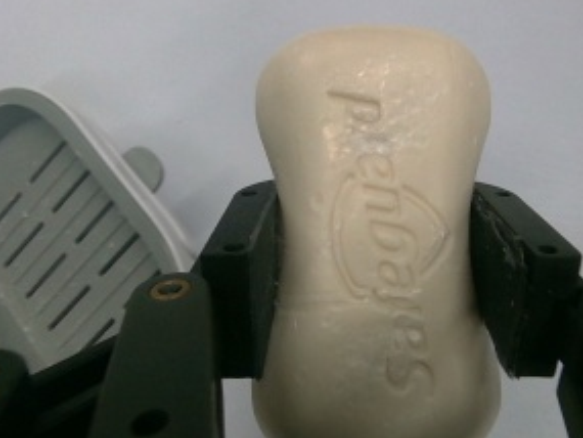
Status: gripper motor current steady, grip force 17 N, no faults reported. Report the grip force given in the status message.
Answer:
The grip force is 17 N.
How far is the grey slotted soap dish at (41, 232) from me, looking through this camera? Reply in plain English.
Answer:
The distance between the camera and the grey slotted soap dish at (41, 232) comes out to 185 mm.
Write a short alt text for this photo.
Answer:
A robot gripper holds a cream-coloured bar of soap beside a grey slotted dish.
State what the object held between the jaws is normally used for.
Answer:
Washing hands or body
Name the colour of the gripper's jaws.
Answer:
Black
